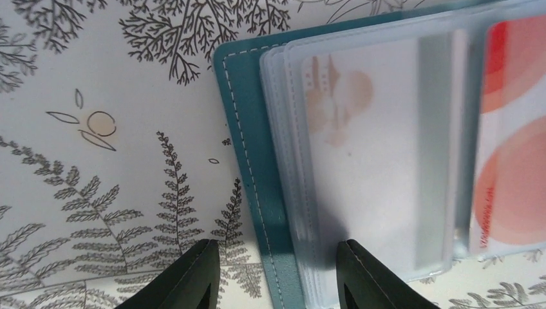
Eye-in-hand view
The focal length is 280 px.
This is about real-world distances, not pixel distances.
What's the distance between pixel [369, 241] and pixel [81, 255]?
The direct distance between pixel [369, 241] and pixel [81, 255] works out to 9.8 cm.
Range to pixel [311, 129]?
The picture puts pixel [311, 129] at a depth of 8.7 cm.
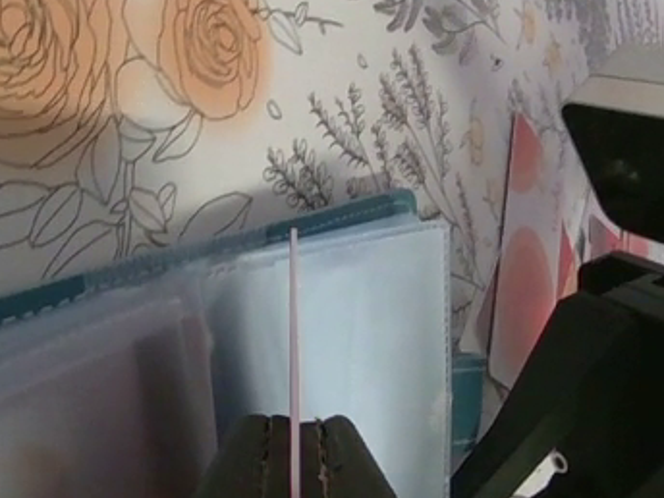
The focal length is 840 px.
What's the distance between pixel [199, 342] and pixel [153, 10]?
The direct distance between pixel [199, 342] and pixel [153, 10] works out to 5.1 cm.
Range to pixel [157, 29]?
The picture puts pixel [157, 29] at a depth of 12.7 cm.
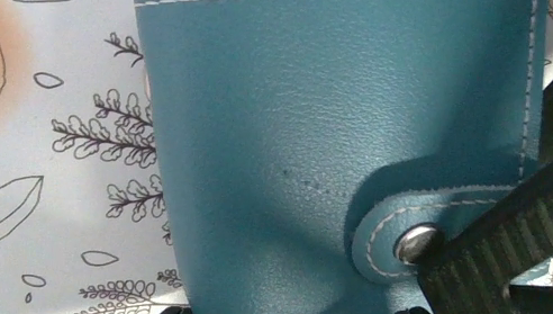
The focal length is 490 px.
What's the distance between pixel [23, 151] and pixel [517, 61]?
The direct distance between pixel [23, 151] and pixel [517, 61] works out to 9.2 cm.
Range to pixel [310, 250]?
The picture puts pixel [310, 250] at a depth of 9.1 cm.
